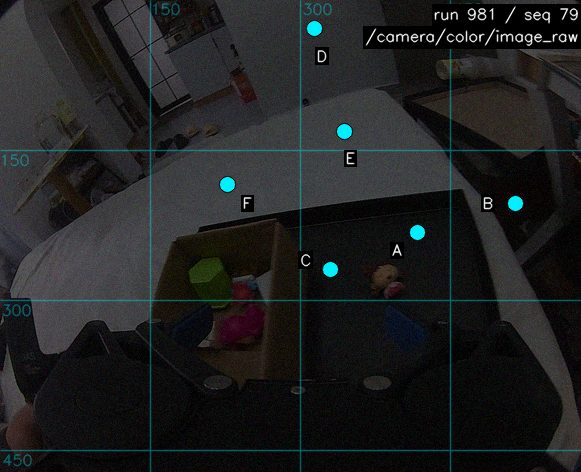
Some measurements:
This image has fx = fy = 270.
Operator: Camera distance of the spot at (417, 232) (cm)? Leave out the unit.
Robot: 31.6
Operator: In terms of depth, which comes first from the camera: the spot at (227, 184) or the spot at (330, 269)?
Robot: spot at (330, 269)
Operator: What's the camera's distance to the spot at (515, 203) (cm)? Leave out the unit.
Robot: 47.2
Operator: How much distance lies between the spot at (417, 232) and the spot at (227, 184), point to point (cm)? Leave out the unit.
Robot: 37.7
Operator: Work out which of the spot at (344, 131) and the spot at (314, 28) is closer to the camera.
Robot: spot at (344, 131)
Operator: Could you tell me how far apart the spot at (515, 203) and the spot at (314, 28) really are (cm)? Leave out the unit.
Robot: 128.5
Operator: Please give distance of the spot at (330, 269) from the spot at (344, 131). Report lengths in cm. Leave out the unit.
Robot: 31.6
